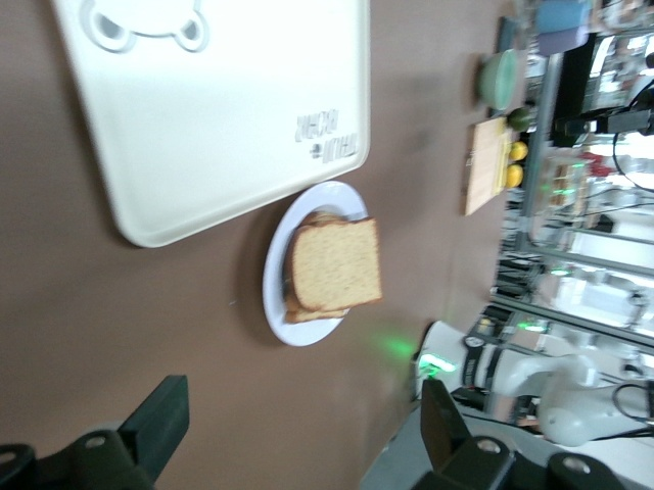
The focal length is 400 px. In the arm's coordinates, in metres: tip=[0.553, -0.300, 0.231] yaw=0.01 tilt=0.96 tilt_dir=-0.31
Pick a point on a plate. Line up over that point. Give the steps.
Plate: pixel (332, 196)
Spot straight below the gripper: (63, 273)
Gap right in the image: about 0.307 m
Gap up in the image: about 0.004 m
Image right, in the arm's axes = (cos(yaw), sin(yaw)) = (cos(0.01), sin(0.01)) = (1.000, 0.010)
Image up, in the arm's axes = (-sin(yaw), cos(yaw)) = (-0.010, 1.000)
Move = gap right * image right + gap up * image up = 0.307 * (1.000, 0.010) + 0.004 * (-0.010, 1.000) = (0.307, 0.007) m
New position = tip + move = (0.553, -0.300) + (0.307, 0.007) = (0.860, -0.293) m
Length of the move = sqrt(0.307^2 + 0.007^2) = 0.307 m
Lined up to begin with (within 0.02 m)? 0.307 >= 0.02, so no
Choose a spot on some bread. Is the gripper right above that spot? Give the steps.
Bread: pixel (332, 257)
Spot straight below the gripper: (63, 273)
Gap right in the image: about 0.261 m
Gap up in the image: about -0.060 m (as if seen from straight overhead; perspective puts the point's pixel above the landing spot)
Image right, in the arm's axes = (cos(yaw), sin(yaw)) = (cos(0.01), sin(0.01)) = (1.000, 0.010)
Image up, in the arm's axes = (-sin(yaw), cos(yaw)) = (-0.010, 1.000)
Move = gap right * image right + gap up * image up = 0.261 * (1.000, 0.010) + (-0.060) * (-0.010, 1.000) = (0.262, -0.057) m
New position = tip + move = (0.553, -0.300) + (0.262, -0.057) = (0.815, -0.357) m
Length of the move = sqrt(0.262^2 + (-0.057)^2) = 0.268 m
Lined up (within 0.02 m)? 0.268 >= 0.02, so no
